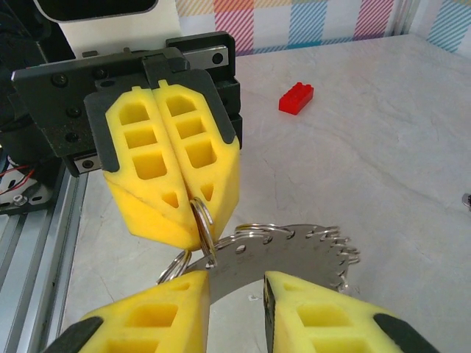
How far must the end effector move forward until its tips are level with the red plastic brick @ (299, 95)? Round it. 16 in
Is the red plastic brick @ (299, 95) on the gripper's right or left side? right
